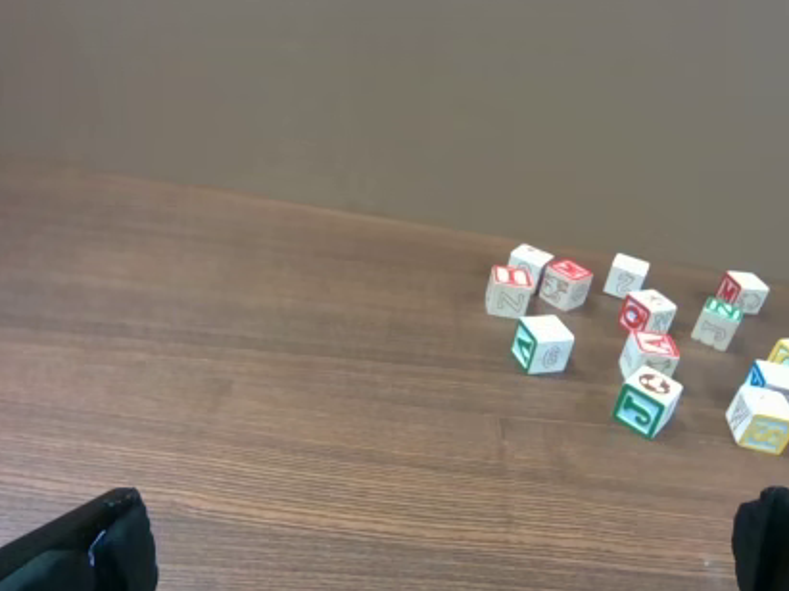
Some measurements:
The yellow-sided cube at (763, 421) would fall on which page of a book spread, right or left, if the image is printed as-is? Right
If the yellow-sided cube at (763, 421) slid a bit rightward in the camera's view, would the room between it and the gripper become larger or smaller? Larger
